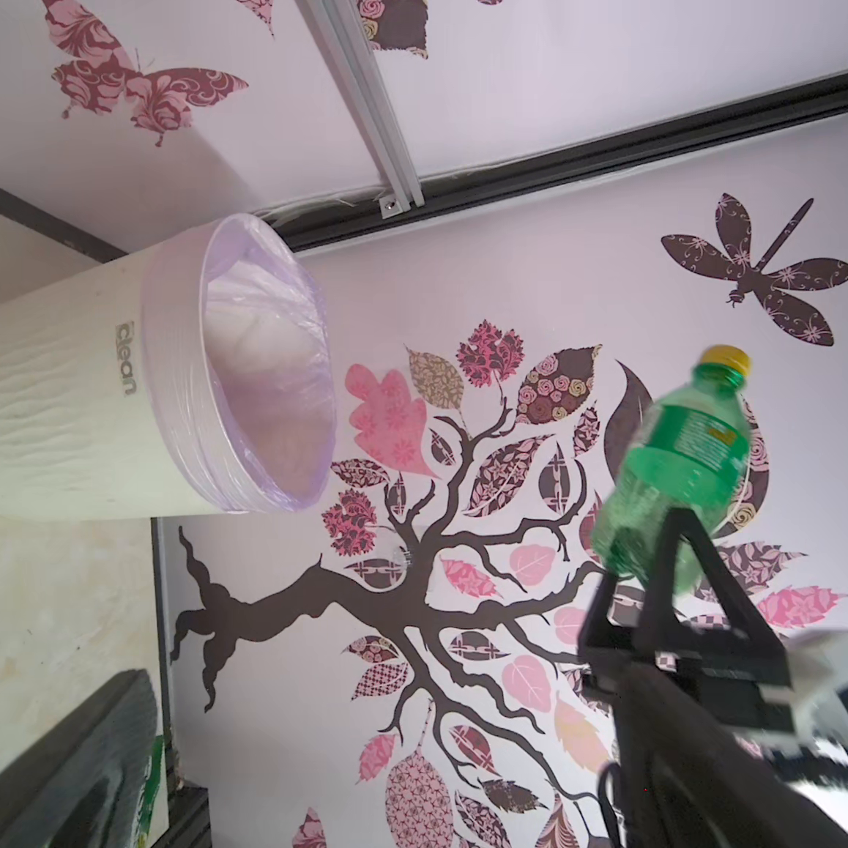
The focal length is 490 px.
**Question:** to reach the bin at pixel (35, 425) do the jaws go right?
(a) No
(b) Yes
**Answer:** a

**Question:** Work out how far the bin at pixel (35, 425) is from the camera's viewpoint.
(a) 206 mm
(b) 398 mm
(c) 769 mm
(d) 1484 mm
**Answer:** b

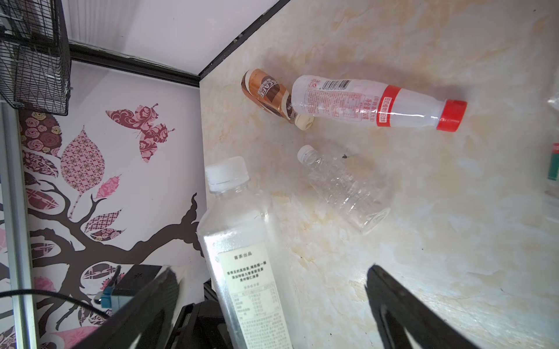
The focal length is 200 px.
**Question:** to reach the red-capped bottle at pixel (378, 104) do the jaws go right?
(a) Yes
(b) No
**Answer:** a

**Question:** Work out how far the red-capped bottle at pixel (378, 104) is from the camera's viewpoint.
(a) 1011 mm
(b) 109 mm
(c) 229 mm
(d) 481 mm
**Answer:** c

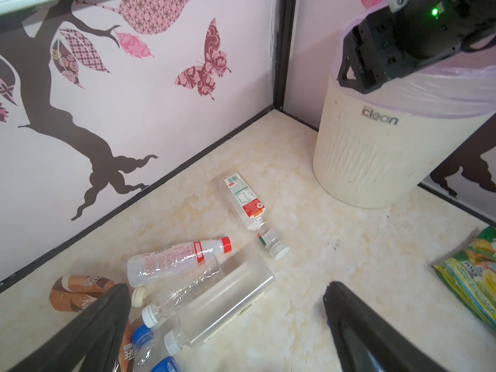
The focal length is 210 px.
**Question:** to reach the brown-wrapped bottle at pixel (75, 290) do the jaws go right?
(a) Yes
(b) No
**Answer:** b

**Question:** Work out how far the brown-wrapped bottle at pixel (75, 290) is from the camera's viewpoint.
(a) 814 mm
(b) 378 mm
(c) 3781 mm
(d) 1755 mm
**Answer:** b

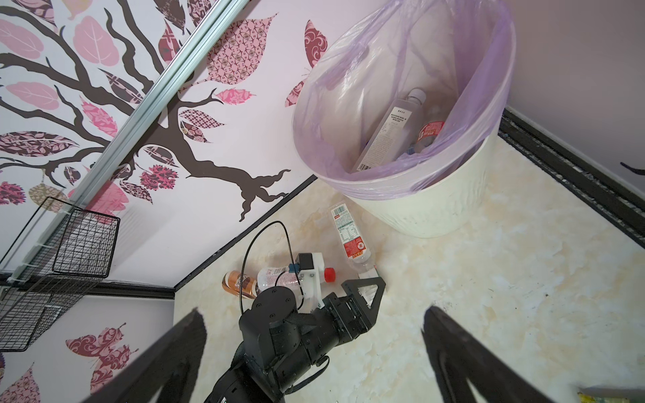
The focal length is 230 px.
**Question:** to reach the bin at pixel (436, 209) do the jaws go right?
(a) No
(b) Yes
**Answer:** b

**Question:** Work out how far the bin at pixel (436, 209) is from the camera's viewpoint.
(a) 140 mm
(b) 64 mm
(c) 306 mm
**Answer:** c

